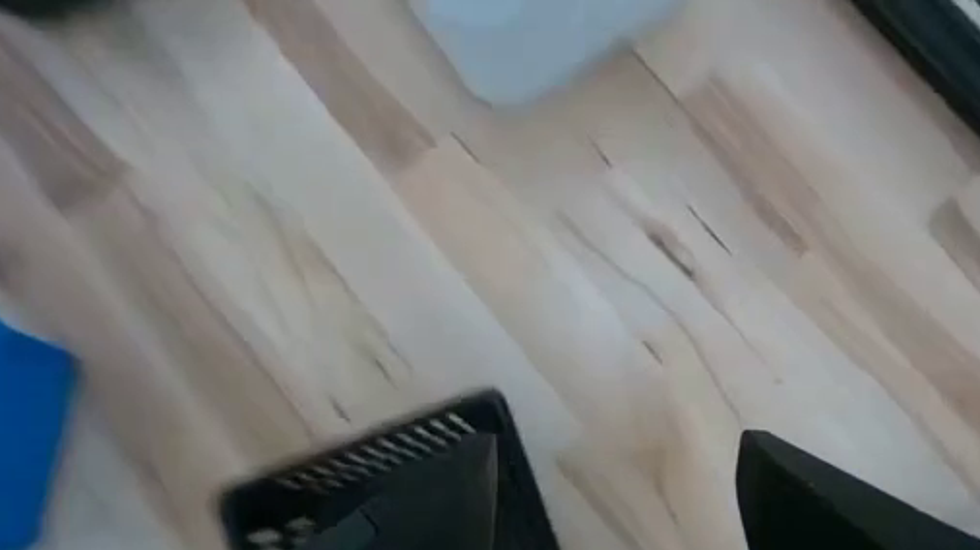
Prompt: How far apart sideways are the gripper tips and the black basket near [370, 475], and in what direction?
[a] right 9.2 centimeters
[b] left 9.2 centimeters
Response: [b]

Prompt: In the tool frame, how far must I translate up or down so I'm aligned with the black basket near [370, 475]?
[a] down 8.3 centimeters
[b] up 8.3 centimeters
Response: [a]

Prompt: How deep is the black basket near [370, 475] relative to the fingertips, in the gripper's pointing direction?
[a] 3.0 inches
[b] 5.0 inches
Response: [b]

